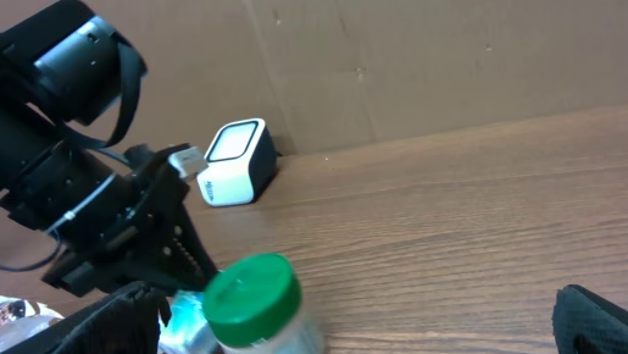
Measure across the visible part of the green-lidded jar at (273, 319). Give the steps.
Actual size: about 5.4 cm
Endpoints: (221, 343), (303, 306)
Apparent size = sqrt((303 - 221)^2 + (343 - 306)^2) = 90 px
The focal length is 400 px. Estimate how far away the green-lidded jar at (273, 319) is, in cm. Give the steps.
Distance = focal length * actual size / apparent size = 400 * 5.4 / 90 = 24.0 cm
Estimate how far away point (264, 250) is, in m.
0.46
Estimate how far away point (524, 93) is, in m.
0.58
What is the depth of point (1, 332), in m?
0.37
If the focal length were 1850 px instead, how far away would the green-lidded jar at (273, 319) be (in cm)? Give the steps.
Distance = focal length * actual size / apparent size = 1850 * 5.4 / 90 = 111.0 cm
